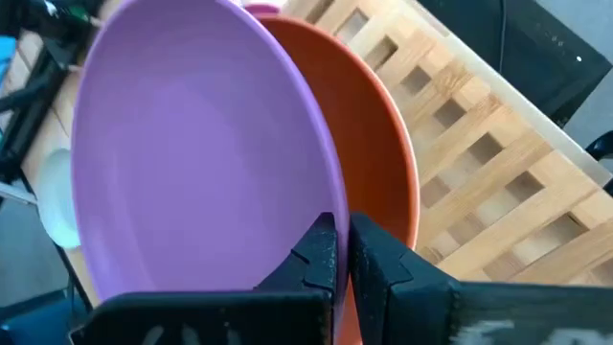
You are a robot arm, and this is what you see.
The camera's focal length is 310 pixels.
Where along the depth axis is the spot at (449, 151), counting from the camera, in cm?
17.2 cm

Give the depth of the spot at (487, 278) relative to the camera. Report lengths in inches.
6.6 in

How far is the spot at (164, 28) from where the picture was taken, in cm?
14.4 cm

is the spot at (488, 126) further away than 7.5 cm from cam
Yes

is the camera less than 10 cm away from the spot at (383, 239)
Yes

